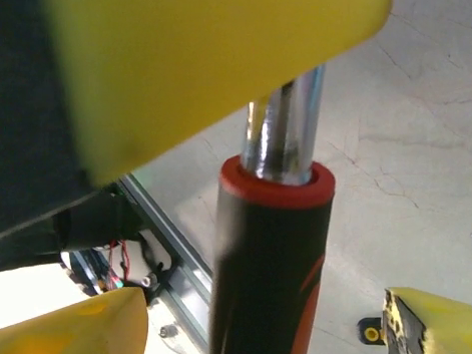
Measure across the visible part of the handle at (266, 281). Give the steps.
True size ~ 1.7 cm
Edges: (214, 277), (318, 286)
Size in pixels = sqrt((318 - 214)**2 + (286 - 277)**2) = 104 px
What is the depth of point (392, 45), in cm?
26.4
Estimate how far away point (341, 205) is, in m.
0.280
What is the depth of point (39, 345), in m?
0.070
